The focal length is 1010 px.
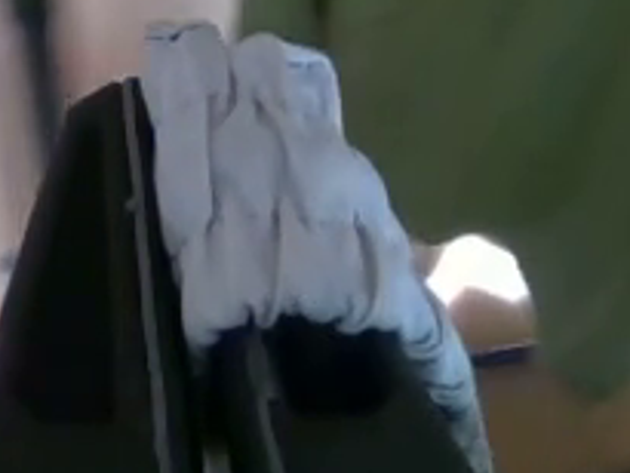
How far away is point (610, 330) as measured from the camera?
2.424 ft

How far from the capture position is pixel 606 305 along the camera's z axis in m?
0.727

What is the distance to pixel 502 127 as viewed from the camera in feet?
2.137

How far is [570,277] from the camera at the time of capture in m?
0.742
